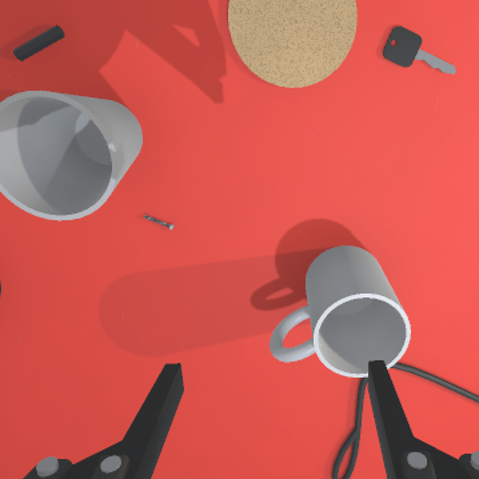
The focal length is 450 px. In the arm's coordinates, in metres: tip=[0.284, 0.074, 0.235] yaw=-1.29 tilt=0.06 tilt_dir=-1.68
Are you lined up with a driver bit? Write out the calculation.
Driver bit: pixel (39, 43)
Where the gripper would land: (274, 199)
Offset right in the image ≈ -0.149 m
Offset up in the image ≈ 0.112 m
Image right, in the arm's axes = (cos(yaw), sin(yaw)) = (cos(-1.29), sin(-1.29)) = (0.277, -0.961)
Image up, in the arm's axes = (-sin(yaw), cos(yaw)) = (0.961, 0.277)
Move = offset right * image right + offset up * image up = -0.149 * (0.277, -0.961) + 0.112 * (0.961, 0.277) = (0.066, 0.174) m
Goal = tip + move = (0.284, 0.074) + (0.066, 0.174) = (0.350, 0.248) m
Distance to move = sqrt(0.066^2 + 0.174^2) = 0.186 m
Lined up (within 0.02 m)? 0.186 >= 0.02, so no
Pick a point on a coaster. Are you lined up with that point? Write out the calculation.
Coaster: pixel (292, 15)
Where the gripper would land: (274, 199)
Offset right in the image ≈ 0.017 m
Offset up in the image ≈ 0.127 m
Image right, in the arm's axes = (cos(yaw), sin(yaw)) = (cos(-1.29), sin(-1.29)) = (0.277, -0.961)
Image up, in the arm's axes = (-sin(yaw), cos(yaw)) = (0.961, 0.277)
Move = offset right * image right + offset up * image up = 0.017 * (0.277, -0.961) + 0.127 * (0.961, 0.277) = (0.127, 0.019) m
Goal = tip + move = (0.284, 0.074) + (0.127, 0.019) = (0.411, 0.093) m
Distance to move = sqrt(0.127^2 + 0.019^2) = 0.128 m
Lined up (within 0.02 m)? 0.128 >= 0.02, so no
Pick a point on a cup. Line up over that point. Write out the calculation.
Cup: pixel (59, 151)
Where the gripper would land: (274, 199)
Offset right in the image ≈ -0.140 m
Offset up in the image ≈ 0.046 m
Image right, in the arm's axes = (cos(yaw), sin(yaw)) = (cos(-1.29), sin(-1.29)) = (0.277, -0.961)
Image up, in the arm's axes = (-sin(yaw), cos(yaw)) = (0.961, 0.277)
Move = offset right * image right + offset up * image up = -0.140 * (0.277, -0.961) + 0.046 * (0.961, 0.277) = (0.005, 0.147) m
Goal = tip + move = (0.284, 0.074) + (0.005, 0.147) = (0.289, 0.221) m
Distance to move = sqrt(0.005^2 + 0.147^2) = 0.147 m
Lined up already (within 0.02 m)? 0.147 >= 0.02, so no
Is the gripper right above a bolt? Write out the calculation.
Bolt: pixel (159, 222)
Where the gripper would land: (274, 199)
Offset right in the image ≈ -0.088 m
Offset up in the image ≈ -0.014 m
Image right, in the arm's axes = (cos(yaw), sin(yaw)) = (cos(-1.29), sin(-1.29)) = (0.277, -0.961)
Image up, in the arm's axes = (-sin(yaw), cos(yaw)) = (0.961, 0.277)
Move = offset right * image right + offset up * image up = -0.088 * (0.277, -0.961) + (-0.014) * (0.961, 0.277) = (-0.038, 0.081) m
Goal = tip + move = (0.284, 0.074) + (-0.038, 0.081) = (0.246, 0.155) m
Distance to move = sqrt((-0.038)^2 + 0.081^2) = 0.089 m
Lined up (within 0.02 m)? 0.089 >= 0.02, so no
